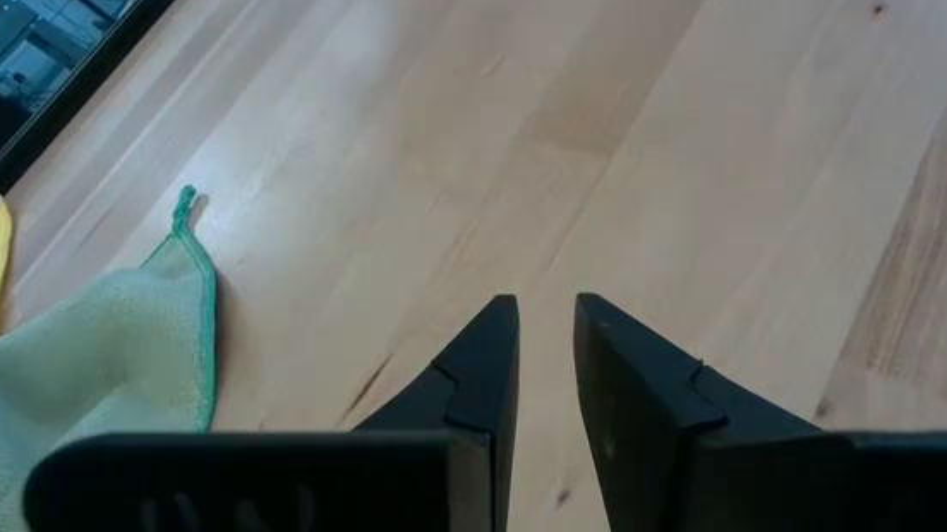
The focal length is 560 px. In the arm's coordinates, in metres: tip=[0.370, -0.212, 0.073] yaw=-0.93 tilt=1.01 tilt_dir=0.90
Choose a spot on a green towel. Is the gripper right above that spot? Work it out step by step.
Green towel: pixel (100, 369)
Spot straight below the gripper: (613, 426)
Offset right in the image ~ -0.245 m
Offset up in the image ~ 0.049 m
Image right, in the arm's axes = (cos(yaw), sin(yaw)) = (cos(-0.93), sin(-0.93)) = (0.598, -0.802)
Image up, in the arm's axes = (-sin(yaw), cos(yaw)) = (0.802, 0.598)
Move = offset right * image right + offset up * image up = -0.245 * (0.598, -0.802) + 0.049 * (0.802, 0.598) = (-0.107, 0.226) m
New position = tip + move = (0.370, -0.212) + (-0.107, 0.226) = (0.263, 0.014) m
Distance to move = sqrt((-0.107)**2 + 0.226**2) = 0.250 m
Lined up (within 0.02 m)? 0.250 >= 0.02, so no
